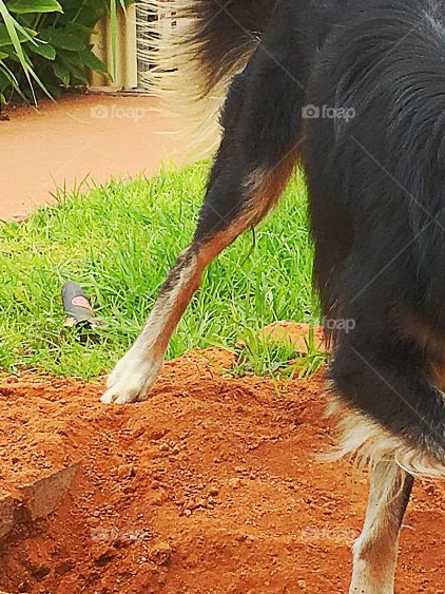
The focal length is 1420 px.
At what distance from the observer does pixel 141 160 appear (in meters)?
7.10

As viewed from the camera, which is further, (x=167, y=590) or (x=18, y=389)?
(x=18, y=389)

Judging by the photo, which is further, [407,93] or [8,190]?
[8,190]

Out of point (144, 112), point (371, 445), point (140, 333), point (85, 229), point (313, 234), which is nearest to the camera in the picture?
point (371, 445)

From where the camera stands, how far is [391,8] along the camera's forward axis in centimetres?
375

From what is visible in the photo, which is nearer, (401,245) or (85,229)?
(401,245)

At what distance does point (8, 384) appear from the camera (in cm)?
448

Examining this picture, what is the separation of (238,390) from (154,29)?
223 cm

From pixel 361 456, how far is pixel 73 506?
3.21ft

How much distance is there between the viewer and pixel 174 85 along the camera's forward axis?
512cm

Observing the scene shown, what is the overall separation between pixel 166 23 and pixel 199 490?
2.03 metres

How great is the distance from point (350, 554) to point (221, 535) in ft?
1.09

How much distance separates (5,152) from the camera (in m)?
7.23

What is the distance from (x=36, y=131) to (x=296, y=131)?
375 cm

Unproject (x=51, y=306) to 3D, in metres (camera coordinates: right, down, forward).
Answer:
(-0.60, 0.03, 5.02)

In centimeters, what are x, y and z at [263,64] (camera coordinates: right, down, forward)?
(13, -72, 437)

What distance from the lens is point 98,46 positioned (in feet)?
28.7

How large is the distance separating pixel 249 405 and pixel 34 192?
2.44m

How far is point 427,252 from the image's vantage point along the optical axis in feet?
9.83

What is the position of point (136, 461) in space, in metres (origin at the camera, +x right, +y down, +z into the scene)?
(-0.24, 0.46, 4.02)

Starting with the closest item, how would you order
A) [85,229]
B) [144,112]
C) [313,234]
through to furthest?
1. [313,234]
2. [85,229]
3. [144,112]

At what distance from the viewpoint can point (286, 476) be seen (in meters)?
3.94

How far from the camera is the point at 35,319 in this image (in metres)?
4.91
